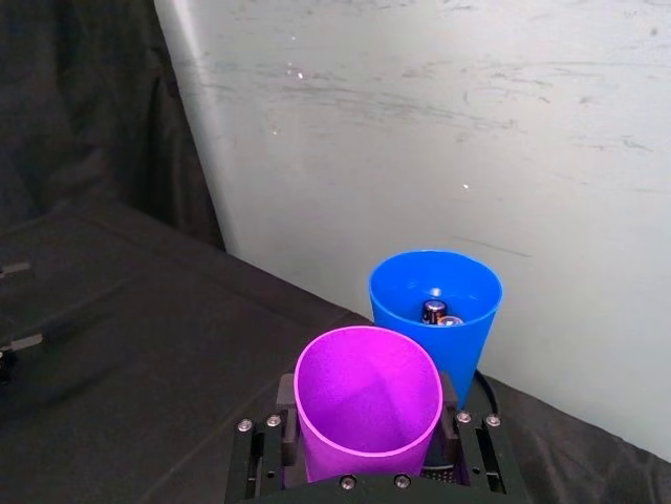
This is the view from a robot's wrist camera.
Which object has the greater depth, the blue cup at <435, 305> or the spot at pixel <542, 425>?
the spot at pixel <542, 425>
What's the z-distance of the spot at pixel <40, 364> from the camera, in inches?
16.2 in
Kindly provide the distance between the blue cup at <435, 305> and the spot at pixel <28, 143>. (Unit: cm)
74.7 cm
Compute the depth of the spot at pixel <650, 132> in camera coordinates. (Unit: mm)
452 mm
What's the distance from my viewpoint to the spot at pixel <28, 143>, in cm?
67.6 cm
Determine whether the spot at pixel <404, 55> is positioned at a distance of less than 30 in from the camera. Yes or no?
yes
